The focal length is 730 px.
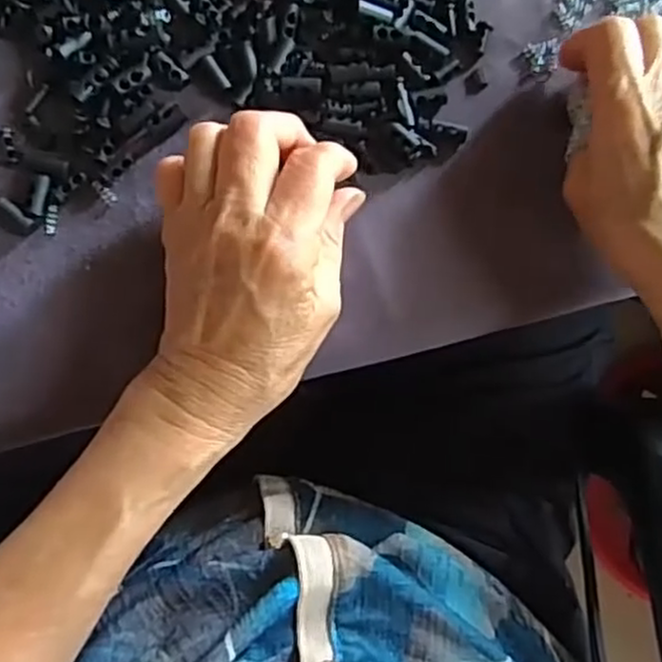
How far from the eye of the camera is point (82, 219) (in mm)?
336

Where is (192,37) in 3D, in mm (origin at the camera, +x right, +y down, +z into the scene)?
(-62, -136, 337)

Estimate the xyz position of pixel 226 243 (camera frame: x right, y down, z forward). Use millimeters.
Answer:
(-38, -34, 280)

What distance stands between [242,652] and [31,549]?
0.285 ft

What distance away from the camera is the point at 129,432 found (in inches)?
11.72

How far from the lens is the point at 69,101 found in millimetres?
332

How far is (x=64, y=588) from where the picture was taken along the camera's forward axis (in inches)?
11.10

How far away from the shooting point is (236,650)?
28.8cm

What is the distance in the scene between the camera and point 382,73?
0.335 metres

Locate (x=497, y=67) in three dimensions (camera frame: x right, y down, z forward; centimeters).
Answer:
(8.3, -13.0, 34.5)

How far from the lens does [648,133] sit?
0.278 m

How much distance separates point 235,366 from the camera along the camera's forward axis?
0.290m

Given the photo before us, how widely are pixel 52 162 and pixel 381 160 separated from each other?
0.146 m

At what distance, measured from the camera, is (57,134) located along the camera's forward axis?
13.15 inches
